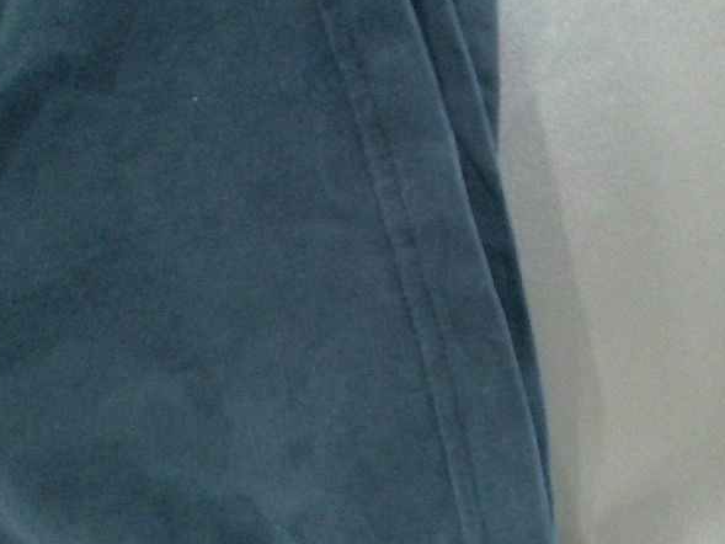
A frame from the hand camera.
The estimated depth of point x=650, y=201 from the camera is 135mm.
From the lens, point x=328, y=4 is about 134mm away.
Measured from the camera, point x=534, y=14 is 135mm away.
